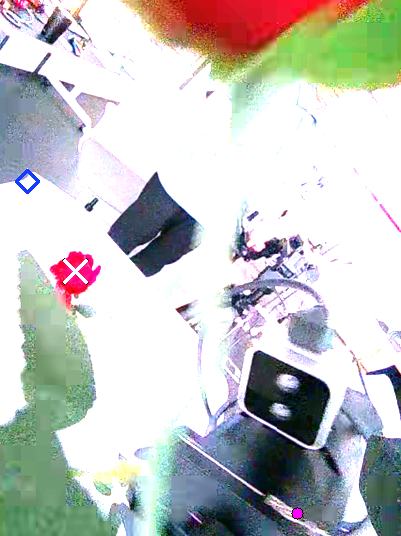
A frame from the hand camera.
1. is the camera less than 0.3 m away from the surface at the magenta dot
Yes.
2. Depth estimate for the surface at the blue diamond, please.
0.85 m.
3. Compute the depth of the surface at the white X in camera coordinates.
0.69 m.
